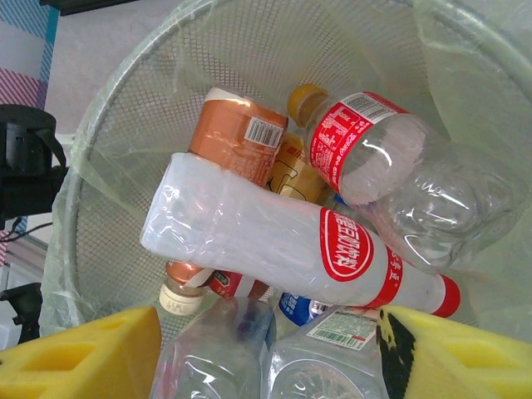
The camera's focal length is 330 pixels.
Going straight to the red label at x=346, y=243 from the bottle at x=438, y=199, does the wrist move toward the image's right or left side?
left
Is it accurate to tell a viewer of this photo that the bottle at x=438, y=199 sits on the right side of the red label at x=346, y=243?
yes
